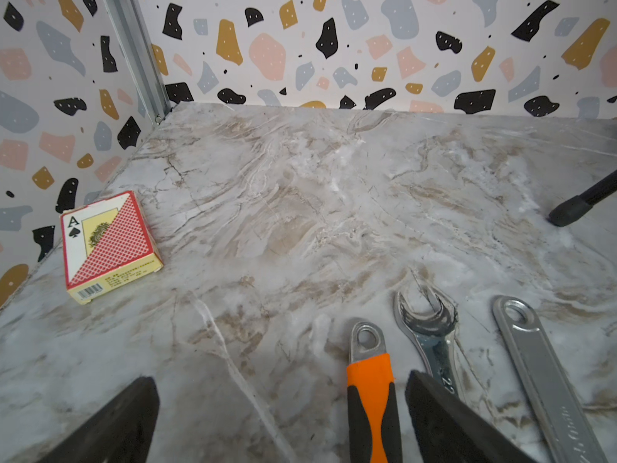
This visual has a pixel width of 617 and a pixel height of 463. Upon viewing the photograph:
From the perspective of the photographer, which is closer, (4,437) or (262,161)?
(4,437)

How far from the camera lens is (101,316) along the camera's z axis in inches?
7.06

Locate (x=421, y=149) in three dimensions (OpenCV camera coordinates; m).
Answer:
(0.145, -0.100, 0.361)

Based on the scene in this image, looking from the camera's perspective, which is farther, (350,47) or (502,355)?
(350,47)

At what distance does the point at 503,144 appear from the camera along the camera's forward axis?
38.1 cm

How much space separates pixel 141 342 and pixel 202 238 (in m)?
0.09

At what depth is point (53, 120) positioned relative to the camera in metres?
0.27

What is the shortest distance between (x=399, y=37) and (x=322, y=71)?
0.11 m

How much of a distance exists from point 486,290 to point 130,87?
20.46 inches

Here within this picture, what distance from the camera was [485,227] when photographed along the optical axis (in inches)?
10.57

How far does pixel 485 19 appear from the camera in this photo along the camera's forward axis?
0.38m

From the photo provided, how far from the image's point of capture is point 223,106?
417 millimetres

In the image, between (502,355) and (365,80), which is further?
(365,80)

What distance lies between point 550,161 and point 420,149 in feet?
0.51

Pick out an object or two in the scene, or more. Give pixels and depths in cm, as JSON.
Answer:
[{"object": "orange-handled wrench", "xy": [369, 372], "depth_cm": 16.1}]

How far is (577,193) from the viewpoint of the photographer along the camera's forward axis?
312 millimetres

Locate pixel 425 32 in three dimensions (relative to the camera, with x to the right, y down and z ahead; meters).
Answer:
(0.159, -0.257, 0.386)

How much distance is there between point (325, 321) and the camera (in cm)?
19.2
